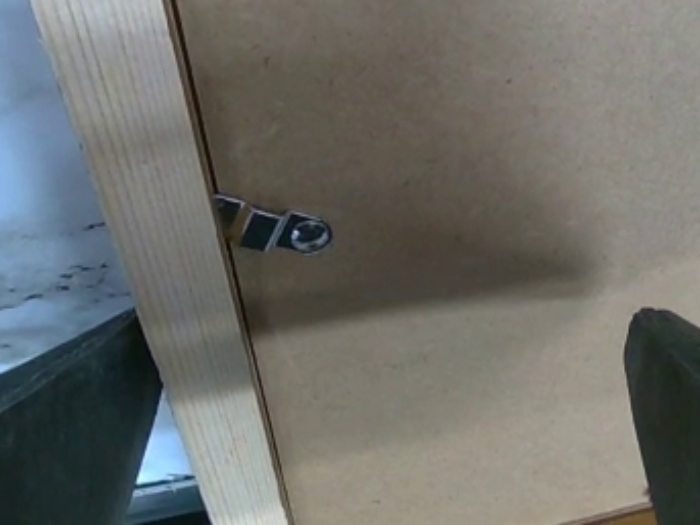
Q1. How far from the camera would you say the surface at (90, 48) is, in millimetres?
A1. 103 millimetres.

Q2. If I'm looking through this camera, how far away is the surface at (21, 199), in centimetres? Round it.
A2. 13 centimetres.

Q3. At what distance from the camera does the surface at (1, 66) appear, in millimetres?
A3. 120 millimetres.

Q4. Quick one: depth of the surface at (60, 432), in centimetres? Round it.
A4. 11 centimetres.

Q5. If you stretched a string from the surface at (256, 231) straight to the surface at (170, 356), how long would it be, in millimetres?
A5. 25 millimetres.

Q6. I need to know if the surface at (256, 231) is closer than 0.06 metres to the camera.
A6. Nope.

